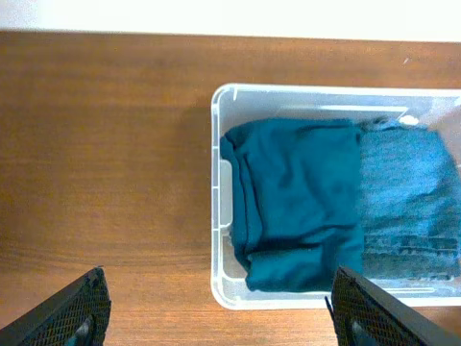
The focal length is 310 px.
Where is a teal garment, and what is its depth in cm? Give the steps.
Pixel: (293, 157)
Edges: (289, 119), (295, 291)
Size in pixels = sqrt((295 - 289)^2 + (291 - 119)^2) = 172 px
Physical size: about 22.7 cm
Depth = focal length * physical size / size in pixels = 310 * 22.7 / 172 = 40.9 cm
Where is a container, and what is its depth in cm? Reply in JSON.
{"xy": [457, 111], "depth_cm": 45.4}
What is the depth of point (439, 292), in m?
0.400
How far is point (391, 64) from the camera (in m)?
0.590
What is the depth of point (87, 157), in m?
0.521
